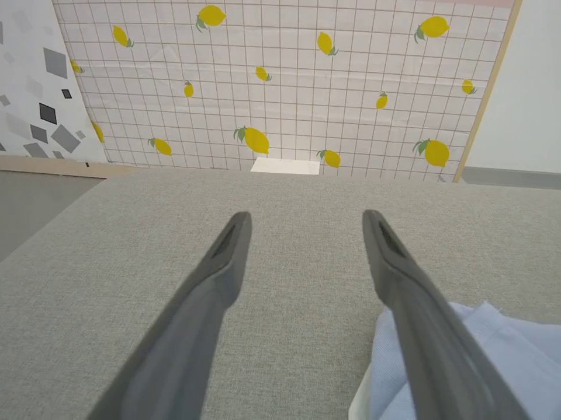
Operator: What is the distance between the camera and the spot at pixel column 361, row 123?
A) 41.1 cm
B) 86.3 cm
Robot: B
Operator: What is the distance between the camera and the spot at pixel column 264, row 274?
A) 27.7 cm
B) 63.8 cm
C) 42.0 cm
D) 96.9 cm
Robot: A
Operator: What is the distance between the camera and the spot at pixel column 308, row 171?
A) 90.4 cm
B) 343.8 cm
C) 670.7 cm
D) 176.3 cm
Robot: A
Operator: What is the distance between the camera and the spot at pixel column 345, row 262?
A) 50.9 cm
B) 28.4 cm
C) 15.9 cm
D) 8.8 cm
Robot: B
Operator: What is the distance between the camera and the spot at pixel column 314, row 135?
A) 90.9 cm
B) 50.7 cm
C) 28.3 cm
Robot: A
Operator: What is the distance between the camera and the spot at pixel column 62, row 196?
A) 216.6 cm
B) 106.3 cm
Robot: B
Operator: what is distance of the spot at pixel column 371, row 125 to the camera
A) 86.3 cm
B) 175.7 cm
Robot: A
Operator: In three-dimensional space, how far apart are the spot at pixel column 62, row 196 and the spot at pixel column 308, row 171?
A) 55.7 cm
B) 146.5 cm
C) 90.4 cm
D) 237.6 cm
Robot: C
